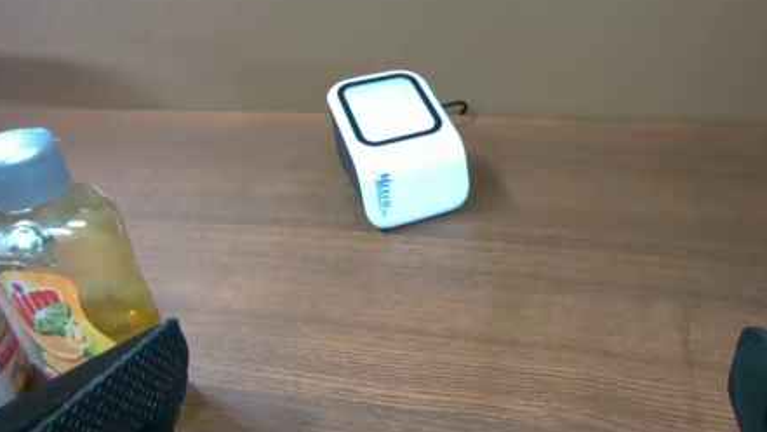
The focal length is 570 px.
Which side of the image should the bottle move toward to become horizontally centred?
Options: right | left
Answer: right
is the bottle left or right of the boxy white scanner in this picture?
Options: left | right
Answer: left
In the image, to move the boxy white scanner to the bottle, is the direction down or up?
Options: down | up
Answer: down
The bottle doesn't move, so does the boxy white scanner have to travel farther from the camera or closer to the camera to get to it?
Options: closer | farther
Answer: closer
